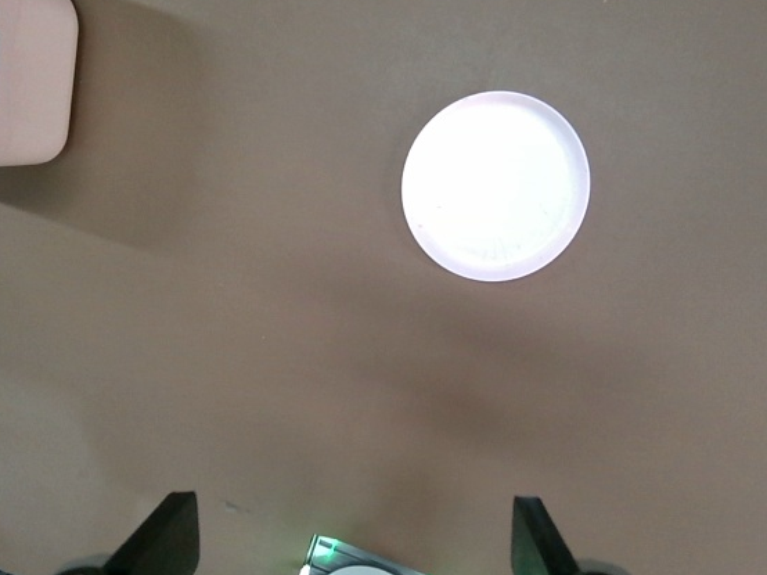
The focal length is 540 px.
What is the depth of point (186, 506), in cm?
14.2
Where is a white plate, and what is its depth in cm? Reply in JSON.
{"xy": [497, 186], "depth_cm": 54.4}
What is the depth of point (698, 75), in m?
0.50
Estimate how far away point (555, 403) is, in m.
0.59
